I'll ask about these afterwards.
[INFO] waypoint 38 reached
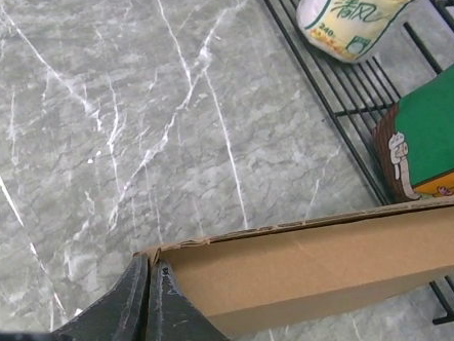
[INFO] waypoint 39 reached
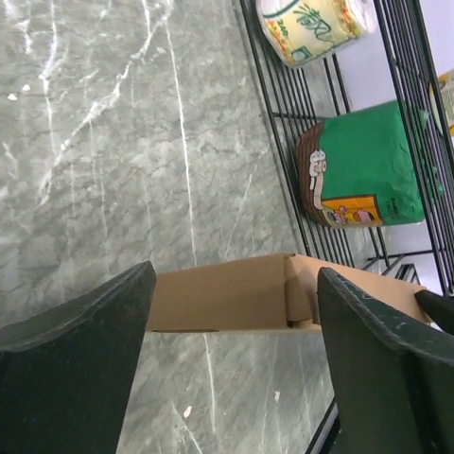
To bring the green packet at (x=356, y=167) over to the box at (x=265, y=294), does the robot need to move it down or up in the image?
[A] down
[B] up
[A] down
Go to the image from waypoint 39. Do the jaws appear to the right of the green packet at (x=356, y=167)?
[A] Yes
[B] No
[B] No
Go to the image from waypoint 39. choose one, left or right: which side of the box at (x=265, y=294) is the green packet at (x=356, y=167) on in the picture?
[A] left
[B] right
[B] right
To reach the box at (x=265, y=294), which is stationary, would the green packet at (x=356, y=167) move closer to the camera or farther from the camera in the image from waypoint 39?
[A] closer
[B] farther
[A] closer
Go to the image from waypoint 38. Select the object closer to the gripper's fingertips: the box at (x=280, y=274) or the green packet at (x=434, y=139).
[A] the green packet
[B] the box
[B] the box
